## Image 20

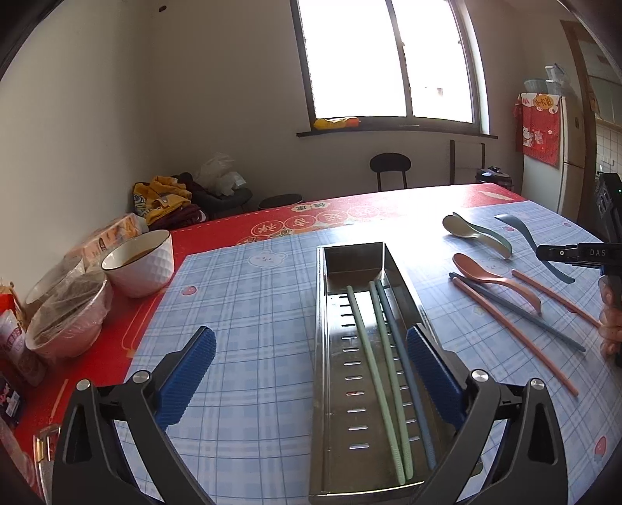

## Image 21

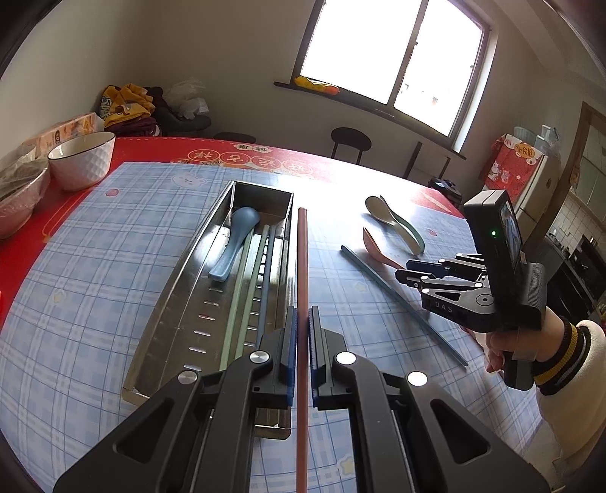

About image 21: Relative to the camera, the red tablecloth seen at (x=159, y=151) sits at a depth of 43.1 centimeters.
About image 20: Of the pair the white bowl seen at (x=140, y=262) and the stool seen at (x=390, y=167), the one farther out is the stool.
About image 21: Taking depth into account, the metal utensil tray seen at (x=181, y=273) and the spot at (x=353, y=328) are 16.1 centimeters apart.
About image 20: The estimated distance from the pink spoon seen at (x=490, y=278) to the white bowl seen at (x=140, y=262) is 48.9 centimeters.
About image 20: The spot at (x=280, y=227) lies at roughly 50.9 centimeters from the camera.
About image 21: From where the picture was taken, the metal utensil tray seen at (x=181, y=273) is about 16.4 centimeters away.
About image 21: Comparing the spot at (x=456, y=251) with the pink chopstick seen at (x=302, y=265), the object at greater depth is the spot at (x=456, y=251).
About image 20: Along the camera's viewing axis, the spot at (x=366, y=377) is 18.3 centimeters out.
